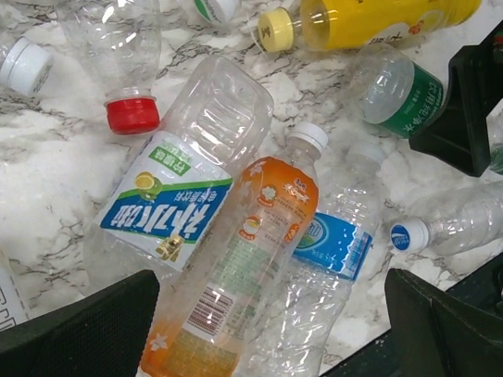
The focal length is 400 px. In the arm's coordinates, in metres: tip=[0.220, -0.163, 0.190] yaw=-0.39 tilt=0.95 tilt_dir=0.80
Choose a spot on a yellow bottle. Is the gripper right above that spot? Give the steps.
Yellow bottle: at (333, 23)
Where the gripper would land: (187, 252)
Error right in the image ≈ 0.118 m
Error up in the image ≈ 0.177 m
Image right, in the arm's axes = (cos(yaw), sin(yaw)) = (cos(-0.39), sin(-0.39)) = (0.925, -0.380)
Image up, in the arm's axes = (-sin(yaw), cos(yaw)) = (0.380, 0.925)
Move = error right × image right + error up × image up = 0.118 × (0.925, -0.380) + 0.177 × (0.380, 0.925) = (0.176, 0.119) m
Target = tip + move = (0.220, -0.163) + (0.176, 0.119) = (0.396, -0.044) m
Distance to move = √(0.176² + 0.119²) = 0.212 m
Lined up (within 0.02 m)? 0.212 ≥ 0.02, so no
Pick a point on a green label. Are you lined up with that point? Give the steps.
Green label: at (423, 101)
Where the gripper would land: (187, 252)
Error right in the image ≈ 0.201 m
Error up in the image ≈ 0.124 m
Image right, in the arm's axes = (cos(yaw), sin(yaw)) = (cos(-0.39), sin(-0.39)) = (0.925, -0.380)
Image up, in the arm's axes = (-sin(yaw), cos(yaw)) = (0.380, 0.925)
Move = error right × image right + error up × image up = 0.201 × (0.925, -0.380) + 0.124 × (0.380, 0.925) = (0.233, 0.038) m
Target = tip + move = (0.220, -0.163) + (0.233, 0.038) = (0.453, -0.125) m
Distance to move = √(0.233² + 0.038²) = 0.236 m
Lined up (within 0.02 m)? 0.236 ≥ 0.02, so no
